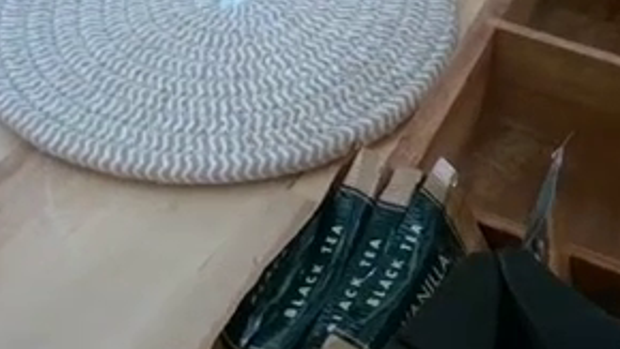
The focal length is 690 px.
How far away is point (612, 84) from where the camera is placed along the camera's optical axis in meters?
0.211

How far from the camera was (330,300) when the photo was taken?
13.4 cm

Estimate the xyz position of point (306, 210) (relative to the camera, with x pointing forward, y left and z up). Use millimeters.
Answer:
(236, 0, -12)

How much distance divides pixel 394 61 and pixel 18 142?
0.139m

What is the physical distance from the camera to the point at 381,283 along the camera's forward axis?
0.136 m

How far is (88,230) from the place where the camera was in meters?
0.238

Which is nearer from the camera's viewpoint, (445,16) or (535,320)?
(535,320)

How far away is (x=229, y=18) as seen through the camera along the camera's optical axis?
294 millimetres

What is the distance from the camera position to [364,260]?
0.140 meters

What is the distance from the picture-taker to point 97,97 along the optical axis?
0.268 m

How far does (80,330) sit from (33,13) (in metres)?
0.146

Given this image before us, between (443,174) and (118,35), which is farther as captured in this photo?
(118,35)

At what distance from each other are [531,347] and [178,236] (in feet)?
0.561

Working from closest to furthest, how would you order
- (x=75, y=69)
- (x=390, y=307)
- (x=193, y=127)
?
(x=390, y=307), (x=193, y=127), (x=75, y=69)

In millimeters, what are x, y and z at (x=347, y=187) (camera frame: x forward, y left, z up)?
(155, -9, -3)

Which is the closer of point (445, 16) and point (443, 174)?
point (443, 174)

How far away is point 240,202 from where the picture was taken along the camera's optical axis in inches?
9.46

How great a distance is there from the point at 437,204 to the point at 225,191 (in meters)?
0.110

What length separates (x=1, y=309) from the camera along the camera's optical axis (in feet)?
0.728

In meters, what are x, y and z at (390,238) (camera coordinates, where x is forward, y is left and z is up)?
(0.143, -0.017, -0.013)

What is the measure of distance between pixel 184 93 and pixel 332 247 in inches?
5.53

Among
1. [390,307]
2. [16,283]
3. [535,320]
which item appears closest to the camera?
[535,320]

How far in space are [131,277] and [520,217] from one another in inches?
4.86
